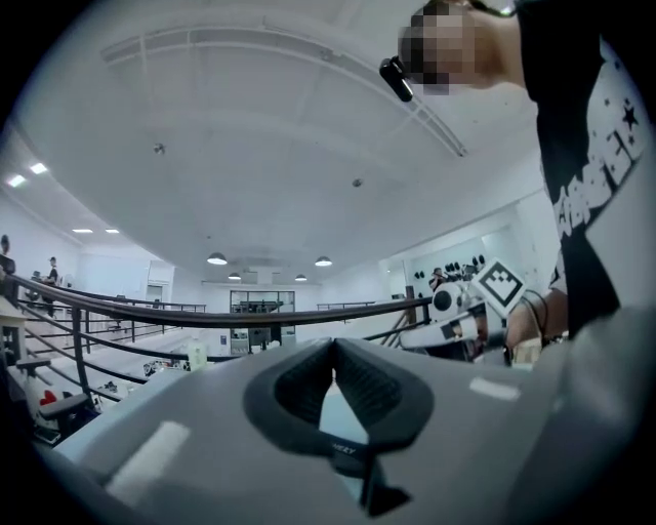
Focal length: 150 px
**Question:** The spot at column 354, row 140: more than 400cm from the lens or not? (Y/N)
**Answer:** N.

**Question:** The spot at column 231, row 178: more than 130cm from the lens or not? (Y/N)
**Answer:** Y.

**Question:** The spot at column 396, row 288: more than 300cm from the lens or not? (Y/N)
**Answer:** Y.

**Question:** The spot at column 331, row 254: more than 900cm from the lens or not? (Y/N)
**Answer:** N.

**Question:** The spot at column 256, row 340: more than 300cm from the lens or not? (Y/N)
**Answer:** Y.

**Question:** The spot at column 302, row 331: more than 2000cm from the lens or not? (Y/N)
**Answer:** N.

